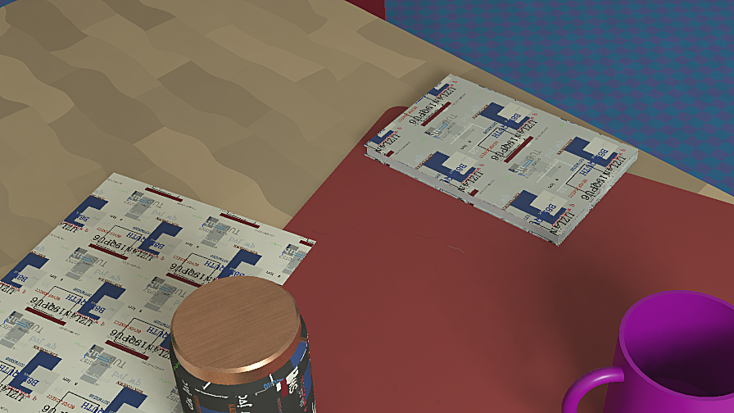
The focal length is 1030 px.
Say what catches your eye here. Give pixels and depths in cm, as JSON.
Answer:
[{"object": "book", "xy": [503, 156], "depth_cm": 91.2}, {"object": "jar", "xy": [241, 349], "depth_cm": 63.0}]

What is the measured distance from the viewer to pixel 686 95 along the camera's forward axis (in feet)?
6.698

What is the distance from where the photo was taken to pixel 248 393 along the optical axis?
24.76 inches

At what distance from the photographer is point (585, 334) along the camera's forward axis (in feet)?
2.537

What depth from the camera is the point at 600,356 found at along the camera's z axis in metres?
0.758

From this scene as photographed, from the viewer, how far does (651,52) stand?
2155 mm

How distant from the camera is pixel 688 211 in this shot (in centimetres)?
86.9

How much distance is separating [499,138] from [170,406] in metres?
0.385

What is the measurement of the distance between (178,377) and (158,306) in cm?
17.2

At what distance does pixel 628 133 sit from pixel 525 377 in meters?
1.300

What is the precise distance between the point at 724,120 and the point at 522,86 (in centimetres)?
39.4

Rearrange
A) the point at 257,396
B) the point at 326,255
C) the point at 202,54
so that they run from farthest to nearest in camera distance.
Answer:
1. the point at 202,54
2. the point at 326,255
3. the point at 257,396

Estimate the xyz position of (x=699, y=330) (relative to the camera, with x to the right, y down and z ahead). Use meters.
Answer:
(0.224, 0.084, 0.695)

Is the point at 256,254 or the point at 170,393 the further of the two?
the point at 256,254

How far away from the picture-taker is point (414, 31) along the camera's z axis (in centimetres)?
224.6

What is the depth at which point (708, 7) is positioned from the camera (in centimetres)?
227.8

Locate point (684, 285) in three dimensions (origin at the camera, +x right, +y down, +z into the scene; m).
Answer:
(0.248, 0.062, 0.807)

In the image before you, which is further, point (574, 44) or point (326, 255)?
point (574, 44)
